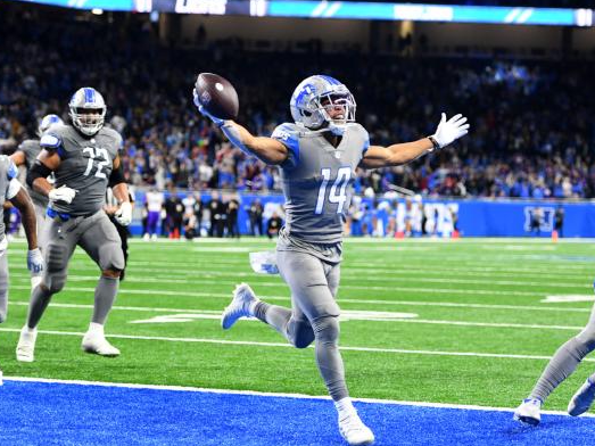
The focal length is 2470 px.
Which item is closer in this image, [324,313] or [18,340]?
[324,313]

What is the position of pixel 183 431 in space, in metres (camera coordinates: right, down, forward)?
(-0.57, 1.04, 12.35)

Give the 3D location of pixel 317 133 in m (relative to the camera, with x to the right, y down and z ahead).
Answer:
(0.10, -0.45, 12.53)

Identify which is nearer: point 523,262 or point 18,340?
point 18,340

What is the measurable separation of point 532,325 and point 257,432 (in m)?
11.5

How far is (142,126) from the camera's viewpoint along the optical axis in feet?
251

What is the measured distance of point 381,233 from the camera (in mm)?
69724

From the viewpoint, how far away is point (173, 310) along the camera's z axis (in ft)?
85.2

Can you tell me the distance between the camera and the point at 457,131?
45.7ft

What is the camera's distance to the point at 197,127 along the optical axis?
78.1 metres

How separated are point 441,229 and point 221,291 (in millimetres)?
41020

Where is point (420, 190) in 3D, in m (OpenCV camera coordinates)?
(3.80, -1.00, 76.47)

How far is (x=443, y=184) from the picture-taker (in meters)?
78.1

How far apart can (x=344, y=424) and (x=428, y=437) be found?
553mm

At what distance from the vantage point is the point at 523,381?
53.4ft

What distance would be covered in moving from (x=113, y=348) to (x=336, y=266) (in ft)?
18.3

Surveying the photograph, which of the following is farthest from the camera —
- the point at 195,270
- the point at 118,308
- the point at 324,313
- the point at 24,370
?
the point at 195,270

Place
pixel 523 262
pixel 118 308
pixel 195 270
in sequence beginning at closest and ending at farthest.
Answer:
pixel 118 308, pixel 195 270, pixel 523 262

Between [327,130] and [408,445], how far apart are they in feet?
5.68

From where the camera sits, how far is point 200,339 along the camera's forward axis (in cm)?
2062

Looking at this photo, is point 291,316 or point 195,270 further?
point 195,270

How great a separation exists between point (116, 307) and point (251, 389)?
35.8 feet

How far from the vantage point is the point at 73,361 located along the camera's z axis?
58.4 feet
